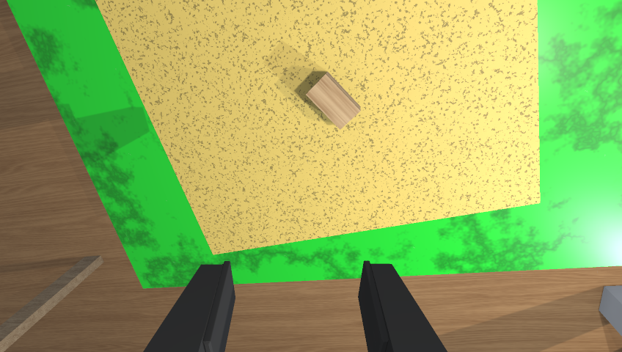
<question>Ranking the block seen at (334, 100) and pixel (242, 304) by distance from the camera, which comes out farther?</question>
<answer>Pixel (242, 304)</answer>
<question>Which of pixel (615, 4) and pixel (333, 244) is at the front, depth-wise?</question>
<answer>Pixel (615, 4)</answer>
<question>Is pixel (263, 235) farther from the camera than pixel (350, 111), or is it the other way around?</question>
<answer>Pixel (263, 235)</answer>
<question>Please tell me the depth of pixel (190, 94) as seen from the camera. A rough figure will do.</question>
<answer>Approx. 36cm</answer>
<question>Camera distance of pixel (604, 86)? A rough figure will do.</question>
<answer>Approx. 30cm</answer>
